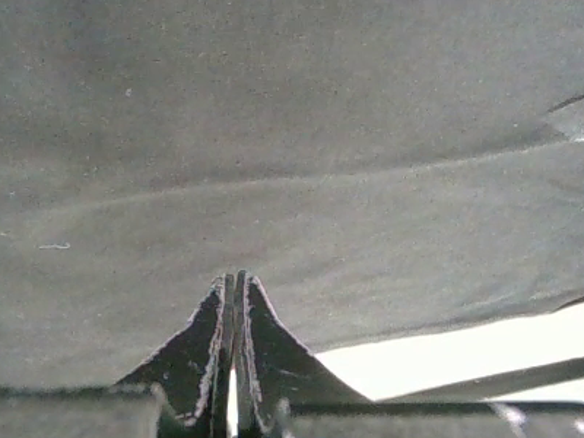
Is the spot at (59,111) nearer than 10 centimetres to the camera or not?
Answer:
No.
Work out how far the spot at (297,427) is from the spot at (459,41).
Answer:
Around 15.6 centimetres, point to point.
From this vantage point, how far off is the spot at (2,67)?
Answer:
About 13.1 centimetres.
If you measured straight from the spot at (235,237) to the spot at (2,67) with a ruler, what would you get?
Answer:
Around 9.8 centimetres.
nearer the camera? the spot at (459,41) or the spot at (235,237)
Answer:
The spot at (459,41), I think.
